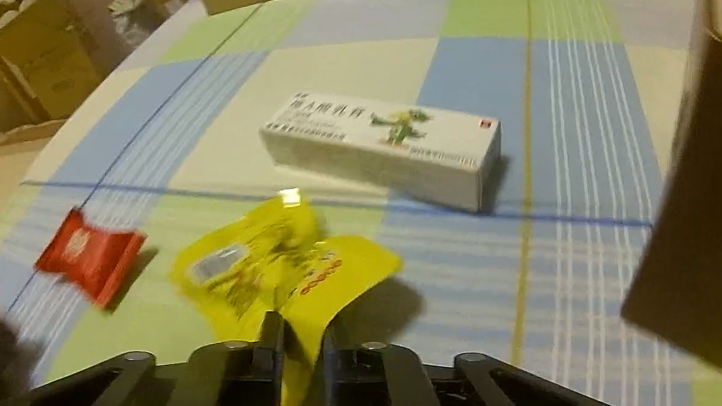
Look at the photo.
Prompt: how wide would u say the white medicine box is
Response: 4.4 cm

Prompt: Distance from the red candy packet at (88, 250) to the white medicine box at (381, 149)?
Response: 16.6 cm

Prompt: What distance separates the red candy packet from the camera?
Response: 23.4 cm

